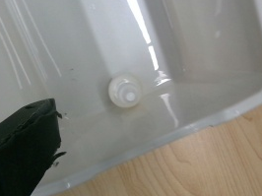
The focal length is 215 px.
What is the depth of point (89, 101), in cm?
23.2
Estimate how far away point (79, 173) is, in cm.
11.3
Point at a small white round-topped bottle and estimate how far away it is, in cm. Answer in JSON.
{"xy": [125, 91], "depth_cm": 23.4}
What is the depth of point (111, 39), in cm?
22.9
